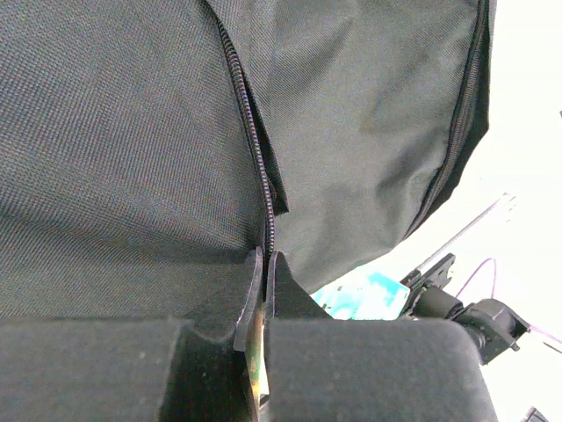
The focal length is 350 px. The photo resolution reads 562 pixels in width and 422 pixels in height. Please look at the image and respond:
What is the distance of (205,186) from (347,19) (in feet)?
0.474

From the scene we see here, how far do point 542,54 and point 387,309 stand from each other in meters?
0.447

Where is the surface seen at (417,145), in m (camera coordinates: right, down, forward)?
(0.111, -0.058, 0.284)

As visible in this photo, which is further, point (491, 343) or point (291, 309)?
point (491, 343)

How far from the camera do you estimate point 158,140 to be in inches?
5.76

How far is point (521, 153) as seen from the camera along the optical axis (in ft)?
2.019

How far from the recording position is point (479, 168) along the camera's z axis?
20.85 inches

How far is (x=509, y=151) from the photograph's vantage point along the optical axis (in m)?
0.582

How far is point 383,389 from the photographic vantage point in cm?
2.9

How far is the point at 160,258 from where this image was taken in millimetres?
169

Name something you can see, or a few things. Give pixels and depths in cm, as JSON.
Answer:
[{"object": "student bag", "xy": [132, 132], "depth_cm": 13.8}]

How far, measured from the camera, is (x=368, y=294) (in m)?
0.365

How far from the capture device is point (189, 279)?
18.1 centimetres

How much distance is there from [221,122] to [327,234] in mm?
145

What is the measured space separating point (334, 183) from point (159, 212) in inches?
5.75

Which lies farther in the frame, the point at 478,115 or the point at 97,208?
the point at 478,115

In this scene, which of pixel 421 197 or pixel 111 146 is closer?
pixel 111 146

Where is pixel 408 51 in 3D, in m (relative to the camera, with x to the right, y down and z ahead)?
(0.090, -0.118, 0.246)
